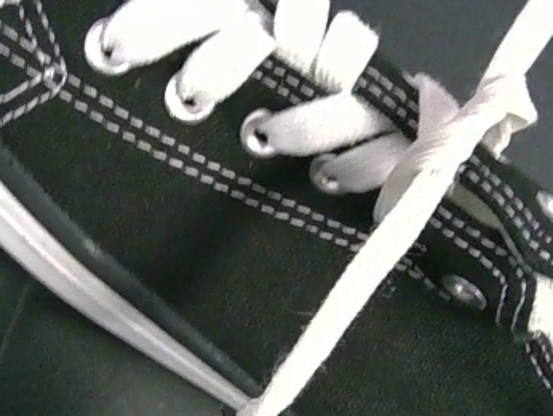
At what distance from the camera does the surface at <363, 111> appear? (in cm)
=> 11.5 cm.
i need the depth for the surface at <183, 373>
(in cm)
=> 12.7 cm.
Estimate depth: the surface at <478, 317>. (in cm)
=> 13.1 cm.
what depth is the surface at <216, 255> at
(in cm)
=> 12.2 cm.
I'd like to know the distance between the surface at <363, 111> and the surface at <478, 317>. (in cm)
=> 5.0 cm.
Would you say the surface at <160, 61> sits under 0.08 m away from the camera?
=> No.
